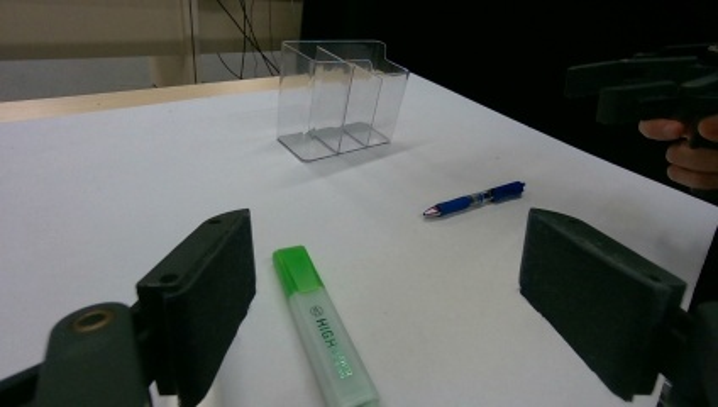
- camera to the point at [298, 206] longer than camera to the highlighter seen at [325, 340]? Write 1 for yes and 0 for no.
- 1
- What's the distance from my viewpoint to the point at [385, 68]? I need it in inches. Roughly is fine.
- Close to 16 inches.
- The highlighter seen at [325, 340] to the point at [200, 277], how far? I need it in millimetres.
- About 153 millimetres.
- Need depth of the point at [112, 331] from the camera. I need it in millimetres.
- Around 53 millimetres.
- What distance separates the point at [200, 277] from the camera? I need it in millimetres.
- 62 millimetres or so.
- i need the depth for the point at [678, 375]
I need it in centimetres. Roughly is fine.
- I'd estimate 6 centimetres.
